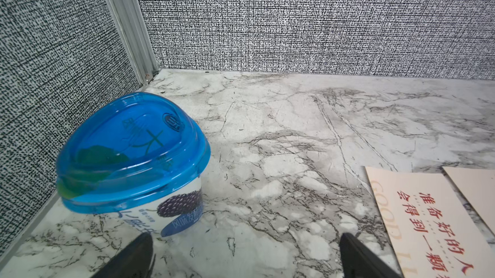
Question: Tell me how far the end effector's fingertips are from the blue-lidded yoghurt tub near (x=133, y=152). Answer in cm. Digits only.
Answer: 9.2

